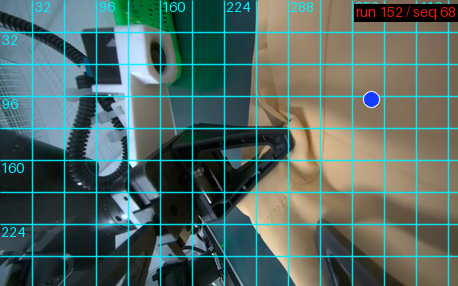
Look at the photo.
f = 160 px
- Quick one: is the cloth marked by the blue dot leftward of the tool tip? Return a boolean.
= False
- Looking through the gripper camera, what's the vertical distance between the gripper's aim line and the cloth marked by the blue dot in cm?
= 6.9 up
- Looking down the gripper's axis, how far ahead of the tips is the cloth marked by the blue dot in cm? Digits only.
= 1.4
